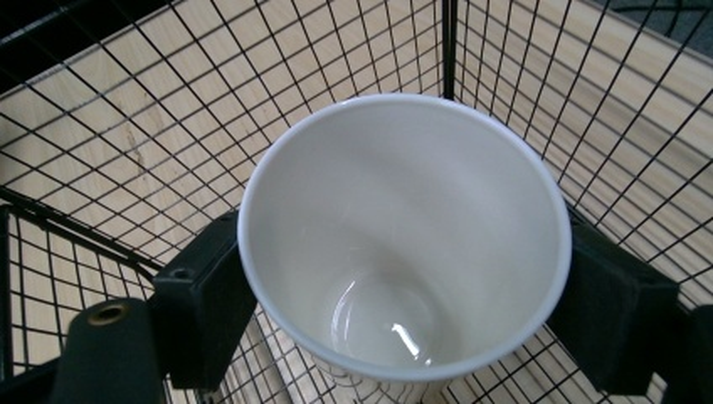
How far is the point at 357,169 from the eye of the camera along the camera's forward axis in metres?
0.10

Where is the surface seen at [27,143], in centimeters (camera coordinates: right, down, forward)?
(-28.3, -5.0, 31.4)

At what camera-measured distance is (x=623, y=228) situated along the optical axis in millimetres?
184

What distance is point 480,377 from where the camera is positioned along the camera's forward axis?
16.5 centimetres

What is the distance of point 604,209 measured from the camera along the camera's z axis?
0.19 meters

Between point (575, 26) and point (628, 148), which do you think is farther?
point (575, 26)

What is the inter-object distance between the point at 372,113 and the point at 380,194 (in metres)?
0.03

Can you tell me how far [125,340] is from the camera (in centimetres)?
5.3

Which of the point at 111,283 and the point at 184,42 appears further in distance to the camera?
the point at 184,42

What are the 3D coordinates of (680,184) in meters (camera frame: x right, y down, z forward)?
(0.168, -0.009, 0.188)

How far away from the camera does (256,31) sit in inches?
12.88

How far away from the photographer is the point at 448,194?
0.317 ft

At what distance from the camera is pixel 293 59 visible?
0.30 metres

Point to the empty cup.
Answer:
[404,253]

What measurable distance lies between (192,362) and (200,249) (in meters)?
0.02

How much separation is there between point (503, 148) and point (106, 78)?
38.5 centimetres

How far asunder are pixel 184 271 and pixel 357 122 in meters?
0.05

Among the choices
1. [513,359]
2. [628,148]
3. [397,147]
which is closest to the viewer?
[397,147]

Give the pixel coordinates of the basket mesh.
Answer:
(126,108)
